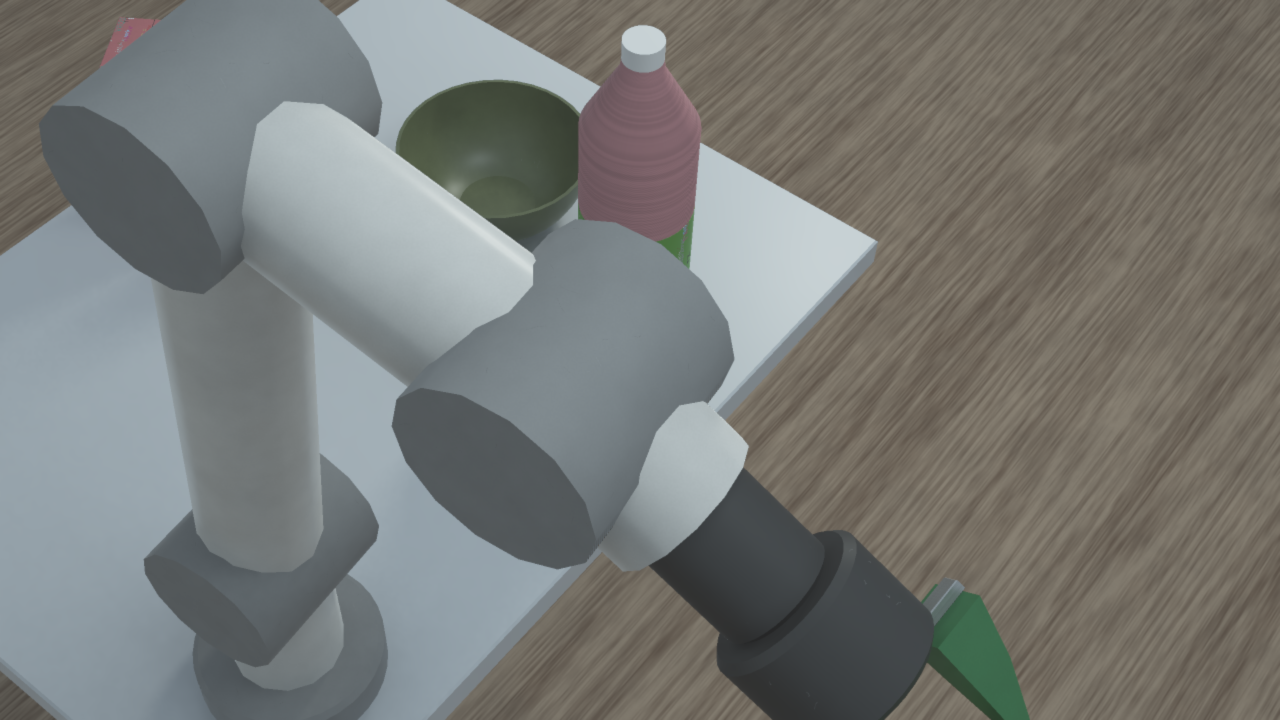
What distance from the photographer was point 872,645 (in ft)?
2.25

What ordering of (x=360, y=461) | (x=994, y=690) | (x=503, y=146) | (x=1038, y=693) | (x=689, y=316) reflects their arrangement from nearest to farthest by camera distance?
(x=689, y=316) < (x=994, y=690) < (x=360, y=461) < (x=503, y=146) < (x=1038, y=693)

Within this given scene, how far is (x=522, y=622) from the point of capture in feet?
3.93

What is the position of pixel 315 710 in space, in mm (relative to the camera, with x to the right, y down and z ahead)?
(-217, 234, 1104)

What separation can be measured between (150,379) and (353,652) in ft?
1.06

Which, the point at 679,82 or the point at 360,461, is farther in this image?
the point at 679,82

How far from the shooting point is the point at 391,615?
3.904ft

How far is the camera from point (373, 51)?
1565 millimetres

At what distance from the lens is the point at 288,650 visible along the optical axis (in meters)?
1.07

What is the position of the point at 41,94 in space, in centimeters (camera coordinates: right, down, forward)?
(-88.0, -39.0, 242.6)

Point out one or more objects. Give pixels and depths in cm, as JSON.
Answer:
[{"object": "bowl", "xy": [498, 151], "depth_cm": 146.7}]

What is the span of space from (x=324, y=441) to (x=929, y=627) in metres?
0.69

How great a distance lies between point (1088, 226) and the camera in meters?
2.33

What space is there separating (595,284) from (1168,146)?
196.7 centimetres

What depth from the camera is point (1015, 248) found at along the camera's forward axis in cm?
229.9

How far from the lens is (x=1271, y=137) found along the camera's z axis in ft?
8.06

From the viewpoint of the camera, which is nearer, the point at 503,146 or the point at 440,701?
the point at 440,701

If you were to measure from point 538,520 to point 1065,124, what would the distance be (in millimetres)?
1965
